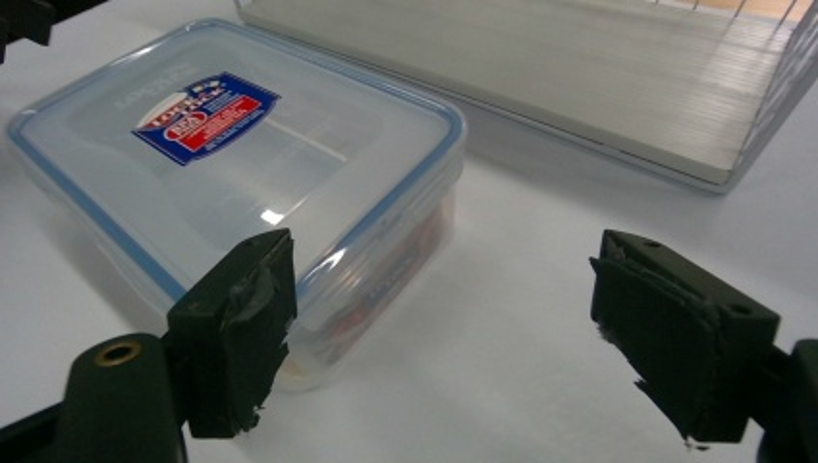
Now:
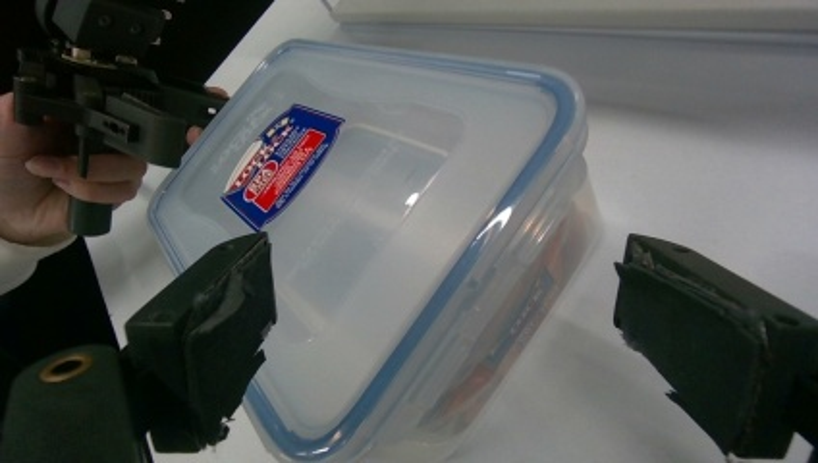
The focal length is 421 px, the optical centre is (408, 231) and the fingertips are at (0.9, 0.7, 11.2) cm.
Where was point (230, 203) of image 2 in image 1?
[146, 138]
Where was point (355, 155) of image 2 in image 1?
[291, 124]
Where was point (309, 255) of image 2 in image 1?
[240, 191]
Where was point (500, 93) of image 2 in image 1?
[412, 110]
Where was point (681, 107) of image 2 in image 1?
[513, 162]
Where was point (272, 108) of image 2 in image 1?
[198, 70]
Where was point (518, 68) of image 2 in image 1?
[426, 97]
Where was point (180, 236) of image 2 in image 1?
[62, 158]
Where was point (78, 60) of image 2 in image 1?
out of view
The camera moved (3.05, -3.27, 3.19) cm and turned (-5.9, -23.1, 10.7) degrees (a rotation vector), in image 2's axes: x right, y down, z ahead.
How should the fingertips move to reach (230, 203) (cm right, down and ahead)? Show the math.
Same point in image 1: (146, 138)
Lens distortion: small
Corrected for the turn = (146, 138) rotated by (5.9, 23.1, -10.7) degrees = (325, 138)
Parallax in x = 325 − 230 = 95 px
Pixels from centre = 325 − 408 = -83 px
Depth = (focal length × move right − pixels from centre × move ahead) / parallax = (421 × 3.05 − (-83) × 3.19) / 95 = (1284.05 − (-264.77)) / 95 = 1548.82 / 95 = 16.3 cm
Right of the camera = (x − centre x) × depth / focal length = (230 − 408) × 16.3 / 421 = -6.9 cm
Down from the camera = (y − centre y) × depth / focal length = (203 − 231) × 16.3 / 421 = -1.1 cm
From the fingertips = (right, down, depth) − fingertips = (-6.9, -1.1, 16.3) − (0.9, 0.7, 11.2) = (-7.8, -1.8, 5.1) cm
Would the fingertips close on that exact spot? no
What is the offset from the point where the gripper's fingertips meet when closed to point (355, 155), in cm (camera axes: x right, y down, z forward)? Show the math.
Same point in image 1: (291, 124)
Lens distortion: small
Corrected for the turn = (291, 124) rotated by (5.9, 23.1, -10.7) degrees = (440, 89)
Parallax in x = 440 − 355 = 85 px
Pixels from centre = 440 − 408 = 32 px
Depth = (focal length × move right − pixels from centre × move ahead) / parallax = (421 × 3.05 − 32 × 3.19) / 85 = (1284.05 − 102.08) / 85 = 1181.97 / 85 = 13.9 cm
Right of the camera = (x − centre x) × depth / focal length = (355 − 408) × 13.9 / 421 = -1.7 cm
Down from the camera = (y − centre y) × depth / focal length = (155 − 231) × 13.9 / 421 = -2.5 cm
From the fingertips = (right, down, depth) − fingertips = (-1.7, -2.5, 13.9) − (0.9, 0.7, 11.2) = (-2.6, -3.2, 2.7) cm
Would the fingertips close on that exact spot? no
